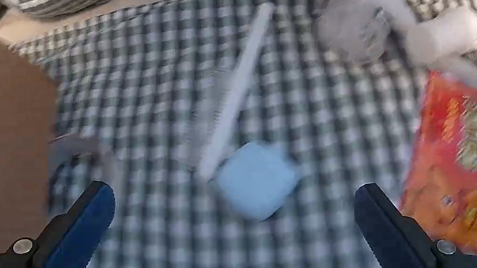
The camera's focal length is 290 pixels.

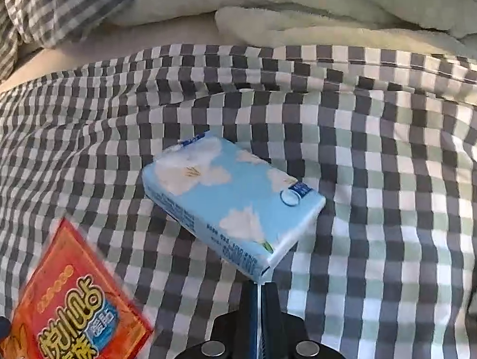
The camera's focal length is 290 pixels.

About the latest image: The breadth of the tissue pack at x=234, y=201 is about two inches.
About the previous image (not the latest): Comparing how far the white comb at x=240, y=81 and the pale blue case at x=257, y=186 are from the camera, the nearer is the pale blue case.
